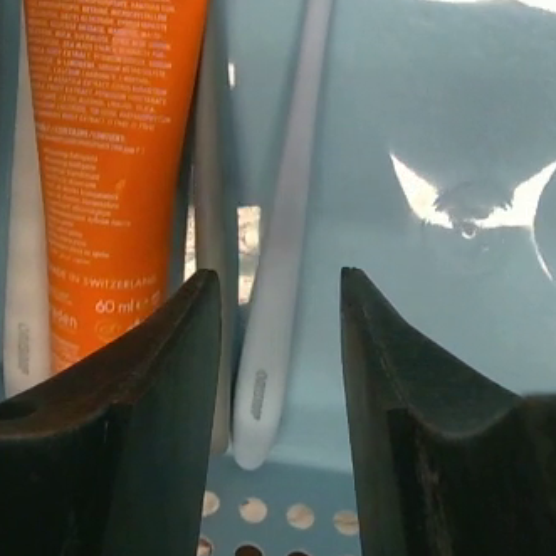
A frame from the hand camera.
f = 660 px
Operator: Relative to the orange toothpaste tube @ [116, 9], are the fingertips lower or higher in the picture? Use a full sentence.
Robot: The fingertips are lower in the picture.
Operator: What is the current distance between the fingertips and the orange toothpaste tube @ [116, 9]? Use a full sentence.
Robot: From the fingertips, the distance to the orange toothpaste tube @ [116, 9] comes to 0.074 metres.
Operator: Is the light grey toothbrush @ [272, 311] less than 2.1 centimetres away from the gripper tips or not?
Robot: No.
